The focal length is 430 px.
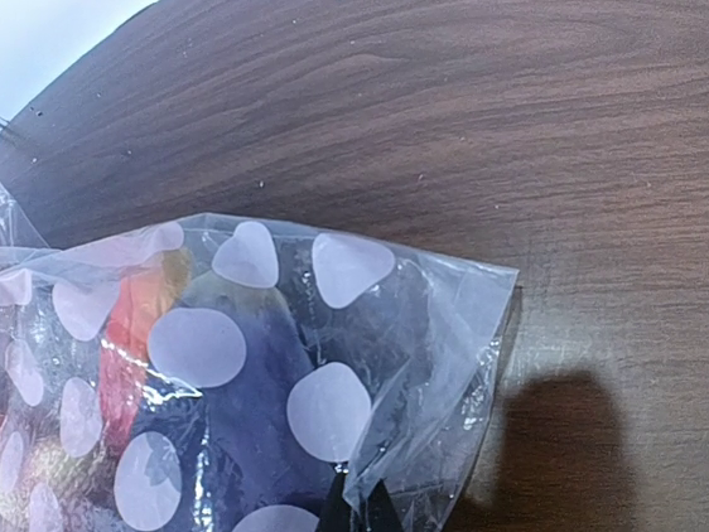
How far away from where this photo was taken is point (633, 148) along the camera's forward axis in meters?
0.129

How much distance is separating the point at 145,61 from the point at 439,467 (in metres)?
0.392

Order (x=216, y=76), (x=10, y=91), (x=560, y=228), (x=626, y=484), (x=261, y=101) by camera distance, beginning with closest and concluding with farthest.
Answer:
(x=626, y=484)
(x=560, y=228)
(x=261, y=101)
(x=216, y=76)
(x=10, y=91)

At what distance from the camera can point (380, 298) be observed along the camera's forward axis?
0.133 metres

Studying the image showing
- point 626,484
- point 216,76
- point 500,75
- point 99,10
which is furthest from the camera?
point 99,10

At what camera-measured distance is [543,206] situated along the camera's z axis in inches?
5.44

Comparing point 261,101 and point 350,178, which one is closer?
point 350,178

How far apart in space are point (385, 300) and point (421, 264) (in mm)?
21

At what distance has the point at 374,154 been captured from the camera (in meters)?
0.177

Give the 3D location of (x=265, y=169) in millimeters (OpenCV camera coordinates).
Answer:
(-44, -47, 203)

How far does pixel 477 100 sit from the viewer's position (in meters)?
0.163

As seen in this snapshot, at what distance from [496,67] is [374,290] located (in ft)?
0.371

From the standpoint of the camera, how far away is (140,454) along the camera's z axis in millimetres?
106

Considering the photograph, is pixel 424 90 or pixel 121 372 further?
pixel 424 90

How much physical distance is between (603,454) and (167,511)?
0.129 m

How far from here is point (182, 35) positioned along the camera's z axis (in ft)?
1.024

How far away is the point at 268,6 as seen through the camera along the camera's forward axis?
10.38 inches

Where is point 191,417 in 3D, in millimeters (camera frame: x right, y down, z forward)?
(-46, 42, 109)

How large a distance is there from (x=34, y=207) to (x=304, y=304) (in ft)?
1.268

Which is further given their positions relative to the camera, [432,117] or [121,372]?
[432,117]

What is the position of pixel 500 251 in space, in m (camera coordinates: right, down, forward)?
(0.050, -0.005, 0.140)

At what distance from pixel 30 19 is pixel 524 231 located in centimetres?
67.1

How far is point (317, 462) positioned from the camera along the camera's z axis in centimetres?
10.5
